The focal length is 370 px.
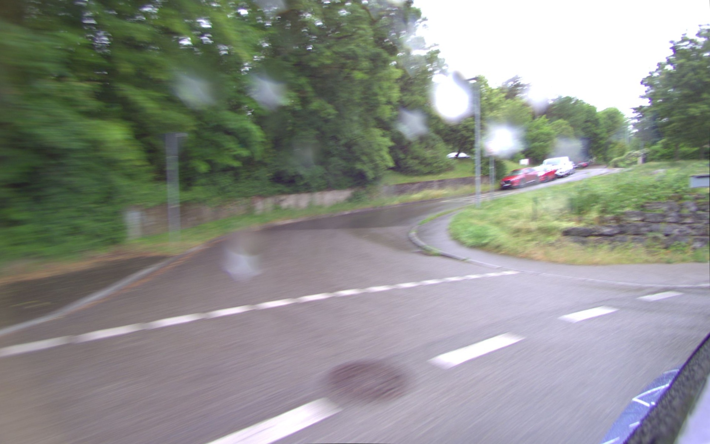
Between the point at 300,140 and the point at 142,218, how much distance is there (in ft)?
39.1

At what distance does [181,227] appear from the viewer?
12826 mm

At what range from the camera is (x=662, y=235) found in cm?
1232

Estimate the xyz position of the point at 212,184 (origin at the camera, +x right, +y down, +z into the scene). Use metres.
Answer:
(-5.78, -1.33, 15.42)

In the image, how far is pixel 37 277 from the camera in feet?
20.2

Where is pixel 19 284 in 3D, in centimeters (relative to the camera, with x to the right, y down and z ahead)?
(-512, 99, 567)

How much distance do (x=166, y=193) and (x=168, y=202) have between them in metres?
0.45

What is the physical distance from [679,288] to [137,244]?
41.2 feet

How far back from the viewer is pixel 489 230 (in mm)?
12041

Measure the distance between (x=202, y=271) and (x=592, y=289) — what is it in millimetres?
7926

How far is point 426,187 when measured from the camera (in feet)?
91.8

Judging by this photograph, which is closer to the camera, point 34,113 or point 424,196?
point 34,113

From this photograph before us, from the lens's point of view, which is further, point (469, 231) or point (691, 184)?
point (691, 184)

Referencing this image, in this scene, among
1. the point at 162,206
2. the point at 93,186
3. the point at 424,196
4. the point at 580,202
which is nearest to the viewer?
the point at 93,186

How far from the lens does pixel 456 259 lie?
10370mm

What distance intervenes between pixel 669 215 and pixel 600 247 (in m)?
3.87

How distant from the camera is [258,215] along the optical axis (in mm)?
17259

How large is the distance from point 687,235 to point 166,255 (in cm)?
1646

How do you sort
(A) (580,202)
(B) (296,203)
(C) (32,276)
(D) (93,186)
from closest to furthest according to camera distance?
(C) (32,276) < (D) (93,186) < (A) (580,202) < (B) (296,203)

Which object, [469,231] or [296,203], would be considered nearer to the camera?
[469,231]

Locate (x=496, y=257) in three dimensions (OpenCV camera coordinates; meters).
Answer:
(4.24, 1.12, 10.63)

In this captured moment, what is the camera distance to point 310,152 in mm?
23638

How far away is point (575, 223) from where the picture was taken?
1182cm
